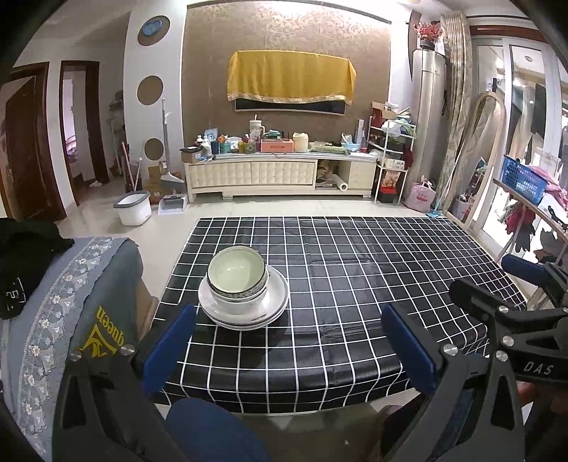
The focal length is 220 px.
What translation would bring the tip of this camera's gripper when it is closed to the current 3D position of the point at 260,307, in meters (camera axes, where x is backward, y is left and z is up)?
(-0.262, 0.050, -0.093)

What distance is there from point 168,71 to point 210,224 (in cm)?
193.0

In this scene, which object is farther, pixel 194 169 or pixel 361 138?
pixel 361 138

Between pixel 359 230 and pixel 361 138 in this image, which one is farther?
pixel 361 138

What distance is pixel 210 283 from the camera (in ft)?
1.170

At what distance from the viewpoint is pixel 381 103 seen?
179.9 cm

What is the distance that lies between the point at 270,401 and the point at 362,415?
20.44 inches

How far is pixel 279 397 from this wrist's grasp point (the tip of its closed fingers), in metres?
0.300

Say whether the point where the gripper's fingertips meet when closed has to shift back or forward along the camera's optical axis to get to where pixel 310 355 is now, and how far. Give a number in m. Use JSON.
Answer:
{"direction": "forward", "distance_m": 0.231}

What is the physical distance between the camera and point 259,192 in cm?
190.1

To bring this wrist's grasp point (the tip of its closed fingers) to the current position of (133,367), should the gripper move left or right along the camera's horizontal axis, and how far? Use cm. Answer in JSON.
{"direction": "left", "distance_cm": 6.2}

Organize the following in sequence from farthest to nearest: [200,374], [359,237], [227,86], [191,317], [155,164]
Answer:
[155,164] > [227,86] > [359,237] > [200,374] > [191,317]

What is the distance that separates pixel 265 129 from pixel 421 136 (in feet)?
5.109

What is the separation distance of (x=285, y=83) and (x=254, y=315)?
1986 mm

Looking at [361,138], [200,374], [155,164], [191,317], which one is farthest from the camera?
[361,138]

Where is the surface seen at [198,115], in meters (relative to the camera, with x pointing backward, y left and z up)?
(-1.752, 0.866, 1.203)

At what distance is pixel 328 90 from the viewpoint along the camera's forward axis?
1.684m

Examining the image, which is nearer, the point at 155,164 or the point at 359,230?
the point at 359,230

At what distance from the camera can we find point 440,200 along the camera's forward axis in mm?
1919

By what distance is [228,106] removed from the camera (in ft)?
5.703

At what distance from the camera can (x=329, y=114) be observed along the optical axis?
6.144 feet

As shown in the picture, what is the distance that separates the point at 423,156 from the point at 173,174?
8.056 feet

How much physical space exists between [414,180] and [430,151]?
14.45 inches

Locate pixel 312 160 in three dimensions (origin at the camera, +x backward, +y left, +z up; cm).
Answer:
(-180.3, -22.1, 68.3)

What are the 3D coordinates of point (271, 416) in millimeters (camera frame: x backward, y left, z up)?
(-561, 54, -608)

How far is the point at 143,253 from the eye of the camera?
48.42 inches

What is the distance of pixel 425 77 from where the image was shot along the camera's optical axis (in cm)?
135.7
